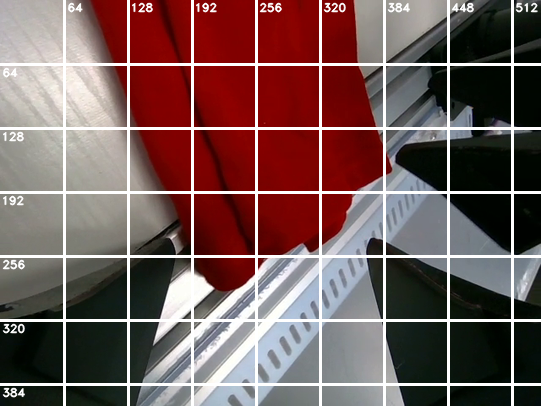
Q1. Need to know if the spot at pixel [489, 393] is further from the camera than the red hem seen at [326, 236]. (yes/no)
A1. No

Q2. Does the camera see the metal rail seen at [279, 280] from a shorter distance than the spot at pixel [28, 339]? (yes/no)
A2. No

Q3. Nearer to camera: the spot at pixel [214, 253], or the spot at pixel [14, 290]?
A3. The spot at pixel [14, 290]

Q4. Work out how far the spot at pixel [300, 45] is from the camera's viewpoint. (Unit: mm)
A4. Roughly 180 millimetres

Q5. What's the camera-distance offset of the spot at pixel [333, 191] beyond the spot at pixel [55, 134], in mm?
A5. Roughly 68 millimetres

